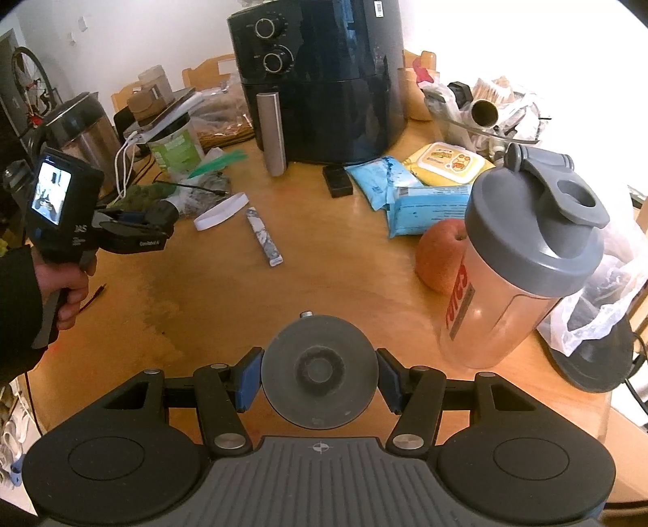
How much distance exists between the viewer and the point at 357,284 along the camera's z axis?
33.2cm

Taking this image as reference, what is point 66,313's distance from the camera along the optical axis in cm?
21.9

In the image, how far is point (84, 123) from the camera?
0.423 m

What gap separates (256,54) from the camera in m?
0.339

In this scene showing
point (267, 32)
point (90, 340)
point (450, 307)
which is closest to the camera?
point (450, 307)

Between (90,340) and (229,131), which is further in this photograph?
(229,131)

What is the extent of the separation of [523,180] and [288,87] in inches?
14.17

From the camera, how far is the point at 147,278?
386 millimetres

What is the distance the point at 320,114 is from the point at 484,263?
35.2 cm

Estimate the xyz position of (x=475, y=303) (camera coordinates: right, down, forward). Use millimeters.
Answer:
(102, 14, 183)

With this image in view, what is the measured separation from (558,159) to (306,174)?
39.8 cm

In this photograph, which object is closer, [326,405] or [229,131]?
[326,405]

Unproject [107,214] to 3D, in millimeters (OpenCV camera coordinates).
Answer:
(-256, -81, 293)

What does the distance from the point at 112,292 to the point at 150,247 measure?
7.57 inches

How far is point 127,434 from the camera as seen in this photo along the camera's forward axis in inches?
1.94

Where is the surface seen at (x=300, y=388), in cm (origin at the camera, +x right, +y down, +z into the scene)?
(-0.8, 4.5, 12.3)

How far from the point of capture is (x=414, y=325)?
0.293 metres

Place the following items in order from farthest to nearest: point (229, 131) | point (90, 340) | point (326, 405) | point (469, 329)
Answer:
point (229, 131), point (90, 340), point (469, 329), point (326, 405)

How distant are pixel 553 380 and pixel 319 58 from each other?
18.60 inches

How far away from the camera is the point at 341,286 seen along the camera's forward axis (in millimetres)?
334

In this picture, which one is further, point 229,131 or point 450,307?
point 229,131

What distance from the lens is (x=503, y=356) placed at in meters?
0.221

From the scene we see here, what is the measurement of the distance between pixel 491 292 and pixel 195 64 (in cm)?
112.5
